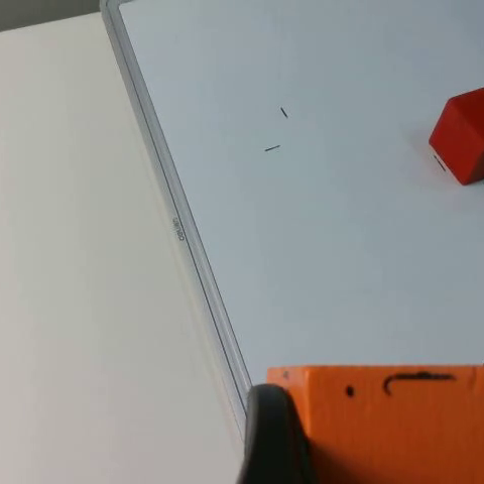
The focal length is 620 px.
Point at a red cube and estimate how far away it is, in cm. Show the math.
Position in the image: (474, 132)
Edges: (468, 92), (468, 184)
Size in pixels = 184 - 92 = 92 px
True size ≈ 7.0 cm
Depth = focal length · true size / size in pixels = 620 · 7.0 / 92 = 47.2 cm
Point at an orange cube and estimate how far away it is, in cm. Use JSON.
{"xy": [398, 413], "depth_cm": 10.3}
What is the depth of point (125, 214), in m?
0.501
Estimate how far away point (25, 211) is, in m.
0.506
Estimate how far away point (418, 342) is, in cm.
42.7
